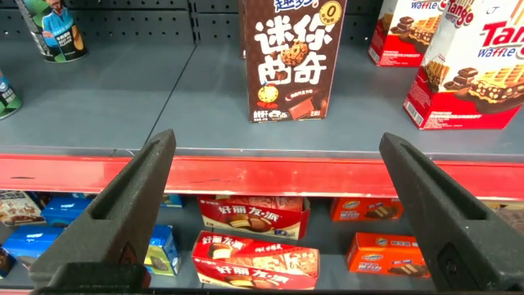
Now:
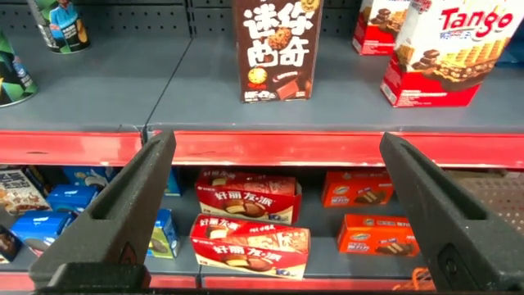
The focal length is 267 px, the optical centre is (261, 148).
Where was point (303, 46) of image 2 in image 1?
[320, 62]
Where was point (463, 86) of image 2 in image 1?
[501, 108]
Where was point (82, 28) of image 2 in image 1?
[78, 35]
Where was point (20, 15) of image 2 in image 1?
[14, 19]
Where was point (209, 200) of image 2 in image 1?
[212, 214]
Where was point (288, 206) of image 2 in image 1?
[295, 221]
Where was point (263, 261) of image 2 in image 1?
[269, 283]
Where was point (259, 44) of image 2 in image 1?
[272, 60]
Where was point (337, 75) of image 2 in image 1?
[354, 90]
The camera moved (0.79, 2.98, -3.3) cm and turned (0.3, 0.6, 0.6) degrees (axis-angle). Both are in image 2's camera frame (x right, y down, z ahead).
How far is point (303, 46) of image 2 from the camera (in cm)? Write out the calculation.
Match in image 1: (320, 62)
Lens distortion: small
With the camera's turn undone = (320, 62) rotated by (-0.3, -0.6, -0.6) degrees = (316, 63)
Disparity in y = 63 - 46 = 17 px
Pixels from centre = 63 - 148 = -85 px
Depth = (focal length * move down - pixels from centre * move ahead) / disparity = (267 * 2.98 - (-85) * (-3.3)) / 17 = (795.66 - 280.5) / 17 = 515.16 / 17 = 30.3 cm
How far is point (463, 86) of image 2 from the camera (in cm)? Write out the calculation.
Match in image 1: (501, 108)
Lens distortion: small
With the camera's turn undone = (501, 108) rotated by (-0.3, -0.6, -0.6) degrees = (495, 107)
Disparity in x = 495 - 463 = 32 px
Pixels from centre = 495 - 261 = 234 px
Depth = (focal length * move right - pixels from centre * move ahead) / disparity = (267 * 0.79 - 234 * (-3.3)) / 32 = (210.93 - (-772.2)) / 32 = 983.13 / 32 = 30.7 cm
